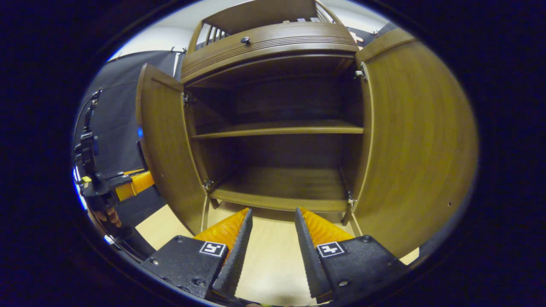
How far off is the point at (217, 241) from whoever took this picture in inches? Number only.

2.9

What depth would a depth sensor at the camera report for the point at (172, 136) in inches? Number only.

12.1

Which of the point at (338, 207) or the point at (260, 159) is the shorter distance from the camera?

point at (338, 207)

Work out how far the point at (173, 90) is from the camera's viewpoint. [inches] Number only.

10.9

